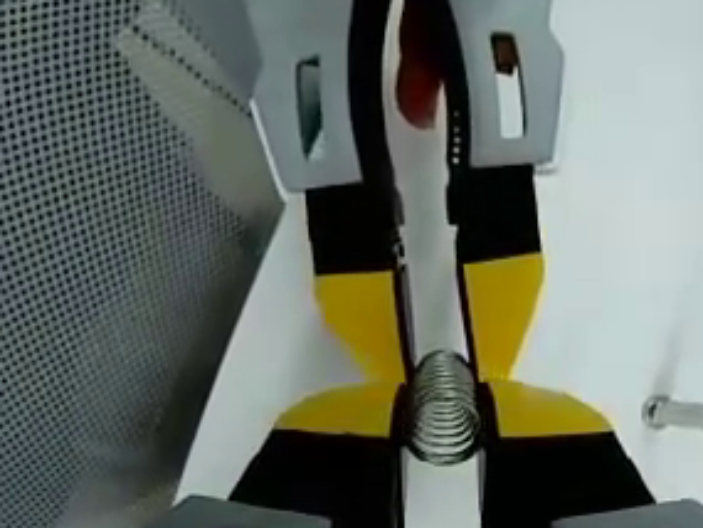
deeper object, the point at (x=225, y=159) vs the point at (x=154, y=18)	the point at (x=225, y=159)
camera range to the spring	4 inches
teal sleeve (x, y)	no teal sleeve in view
sensor-to-point at (x=346, y=289) distance	5 inches
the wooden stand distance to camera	not in view
